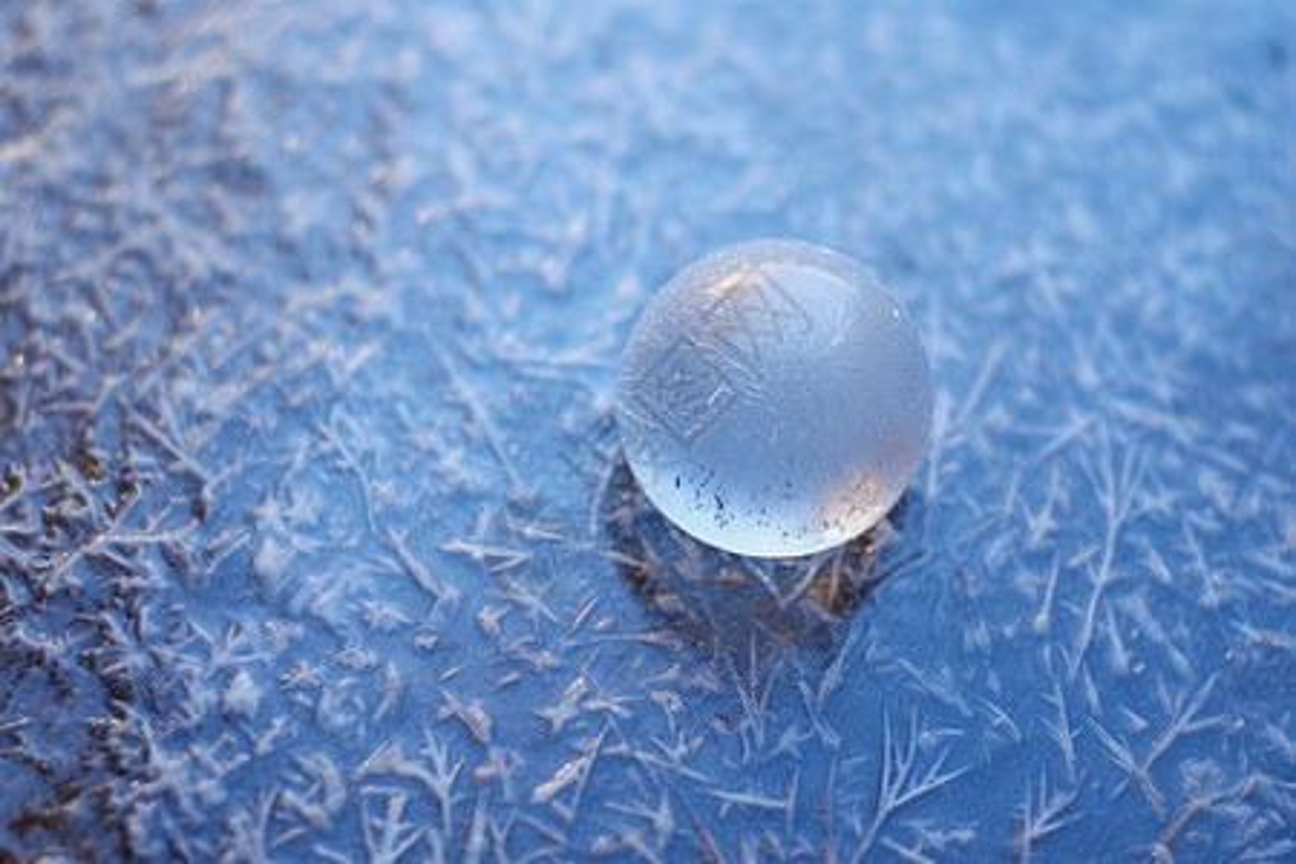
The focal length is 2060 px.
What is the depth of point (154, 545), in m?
0.282
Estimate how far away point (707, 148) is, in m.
0.344
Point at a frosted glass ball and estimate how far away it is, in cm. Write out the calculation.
Pixel: (773, 398)
Edge pixels: (747, 554), (802, 243)
Size in the image = sqrt((802 - 747)^2 + (554 - 243)^2) = 316 px
Physical size: about 4.0 cm
Depth = focal length * physical size / size in the image = 2060 * 4.0 / 316 = 26.1 cm
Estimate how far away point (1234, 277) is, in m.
0.329
